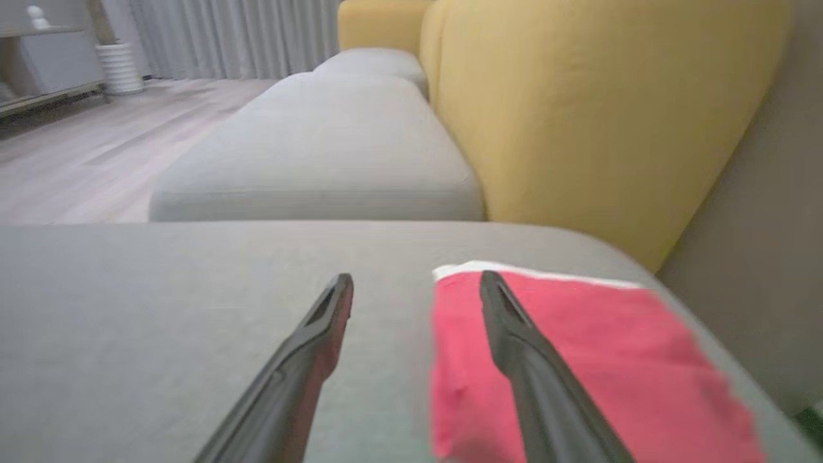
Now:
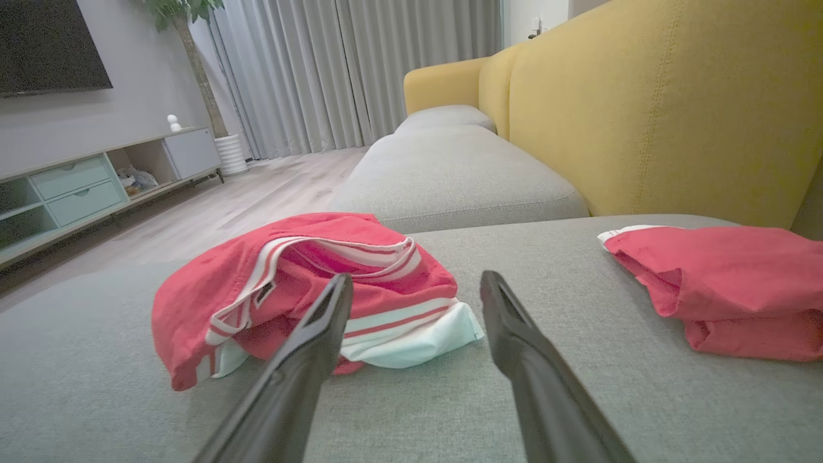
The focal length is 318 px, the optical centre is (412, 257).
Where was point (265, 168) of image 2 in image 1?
[166, 90]
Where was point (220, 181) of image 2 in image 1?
[104, 101]
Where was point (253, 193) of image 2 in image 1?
[140, 120]
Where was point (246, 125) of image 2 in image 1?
[144, 33]
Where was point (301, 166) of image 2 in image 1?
[211, 93]
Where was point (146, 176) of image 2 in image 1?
[1, 84]
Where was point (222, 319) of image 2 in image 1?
out of view
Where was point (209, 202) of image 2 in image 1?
[82, 126]
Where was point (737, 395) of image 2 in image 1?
out of view
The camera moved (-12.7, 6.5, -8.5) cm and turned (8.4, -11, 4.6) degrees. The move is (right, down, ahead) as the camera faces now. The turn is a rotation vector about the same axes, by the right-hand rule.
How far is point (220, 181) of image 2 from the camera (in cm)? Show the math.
Same point in image 1: (104, 101)
Lens distortion: too large to triangulate
Depth by eye ≈ 286.9 cm
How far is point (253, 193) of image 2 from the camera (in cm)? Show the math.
Same point in image 1: (140, 120)
Lens distortion: too large to triangulate
Depth by eye ≈ 232.2 cm
